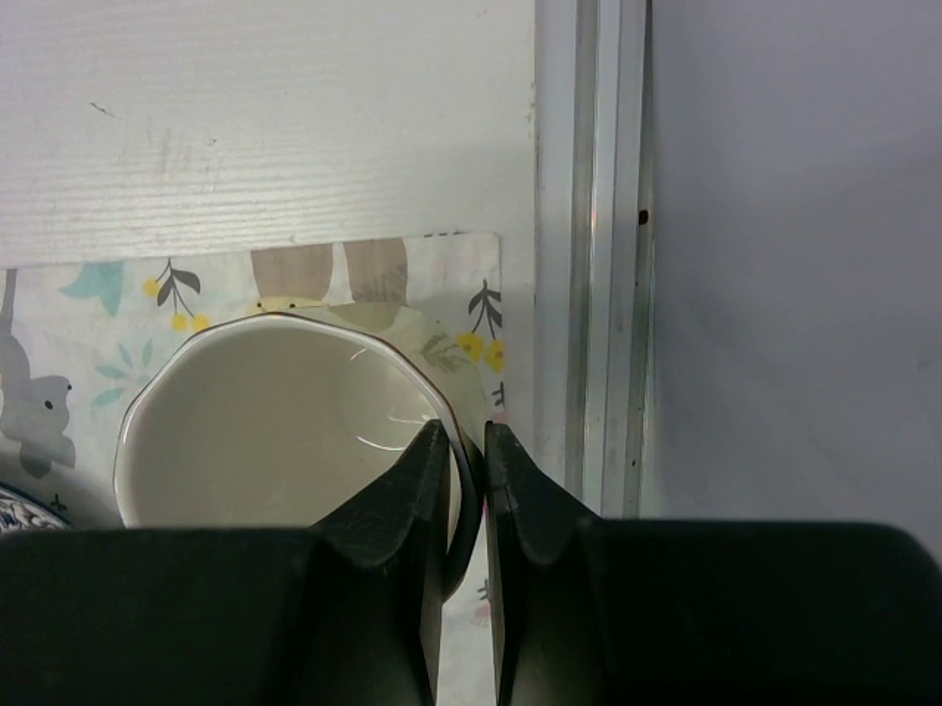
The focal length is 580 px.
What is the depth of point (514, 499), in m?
0.09
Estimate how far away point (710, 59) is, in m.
0.22
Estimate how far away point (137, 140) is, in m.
0.23
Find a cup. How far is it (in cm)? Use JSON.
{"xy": [265, 427], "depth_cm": 17.2}
